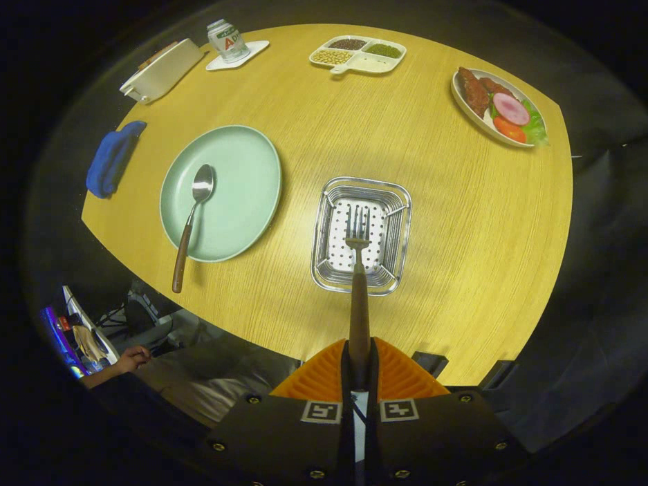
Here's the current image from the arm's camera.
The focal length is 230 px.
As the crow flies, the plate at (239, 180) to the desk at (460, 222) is 30.3 cm.
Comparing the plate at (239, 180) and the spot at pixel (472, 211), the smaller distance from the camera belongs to the spot at pixel (472, 211).
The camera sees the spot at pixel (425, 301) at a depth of 25.9 cm.
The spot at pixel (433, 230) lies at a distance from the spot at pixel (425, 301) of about 10.4 cm.
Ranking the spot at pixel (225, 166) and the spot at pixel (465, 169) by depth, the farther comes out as the spot at pixel (225, 166).
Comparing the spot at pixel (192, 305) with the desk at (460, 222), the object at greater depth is the spot at pixel (192, 305).
